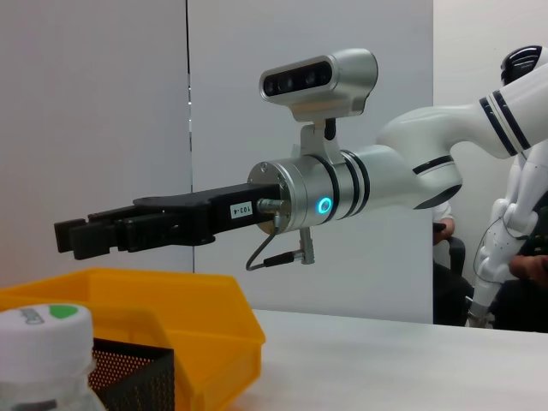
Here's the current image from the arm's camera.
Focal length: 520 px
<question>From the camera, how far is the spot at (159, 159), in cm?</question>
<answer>It's roughly 83.4 cm from the lens.</answer>
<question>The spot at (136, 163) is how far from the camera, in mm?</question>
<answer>Somewhere near 779 mm.</answer>
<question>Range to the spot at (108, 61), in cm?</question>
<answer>72.3 cm or so.</answer>
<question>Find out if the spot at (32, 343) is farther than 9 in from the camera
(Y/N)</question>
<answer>N.</answer>
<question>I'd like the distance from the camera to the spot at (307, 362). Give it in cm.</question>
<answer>Around 62.9 cm.</answer>
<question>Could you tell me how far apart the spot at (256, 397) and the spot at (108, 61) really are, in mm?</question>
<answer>They're about 485 mm apart.</answer>
